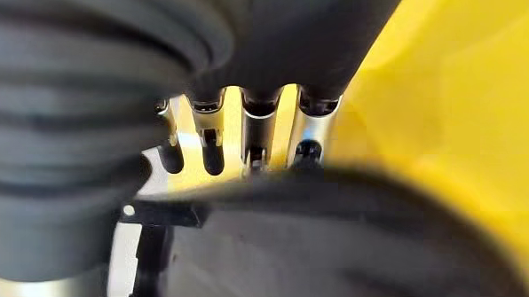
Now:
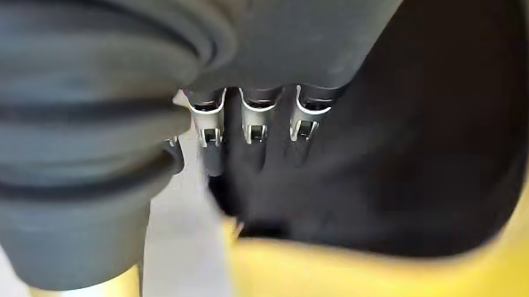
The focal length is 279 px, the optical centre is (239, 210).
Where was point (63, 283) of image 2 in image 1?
on the gripper
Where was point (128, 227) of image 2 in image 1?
on the gripper
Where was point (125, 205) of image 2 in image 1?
on the gripper
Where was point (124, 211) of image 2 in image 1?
on the gripper
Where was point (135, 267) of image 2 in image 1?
on the gripper
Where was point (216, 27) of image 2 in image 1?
on the gripper
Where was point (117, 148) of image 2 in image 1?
on the gripper
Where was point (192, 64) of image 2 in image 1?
on the gripper
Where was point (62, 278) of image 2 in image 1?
on the gripper
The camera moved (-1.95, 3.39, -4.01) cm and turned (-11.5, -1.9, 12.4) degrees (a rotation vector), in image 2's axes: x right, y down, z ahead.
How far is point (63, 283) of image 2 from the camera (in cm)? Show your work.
Same point in image 1: it moves with the camera, so can't triangulate
Estimated depth ~ 7.0 cm
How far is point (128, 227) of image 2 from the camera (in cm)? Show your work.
Same point in image 1: it moves with the camera, so can't triangulate
Estimated depth ~ 6.8 cm
